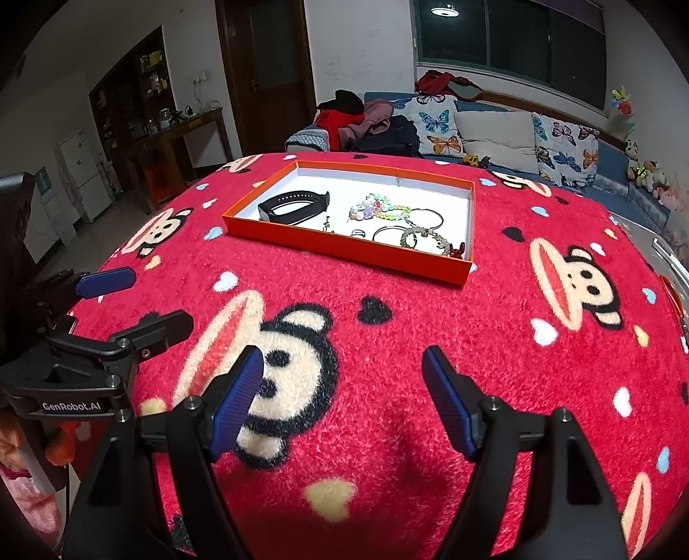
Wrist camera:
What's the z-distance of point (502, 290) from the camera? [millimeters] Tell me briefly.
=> 229 millimetres from the camera.
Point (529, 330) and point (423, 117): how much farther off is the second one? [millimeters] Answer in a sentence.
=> Point (423, 117) is farther by 1231 millimetres.
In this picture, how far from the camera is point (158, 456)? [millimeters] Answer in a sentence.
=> It's about 130 millimetres away.
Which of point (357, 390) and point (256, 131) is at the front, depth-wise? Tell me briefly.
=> point (357, 390)
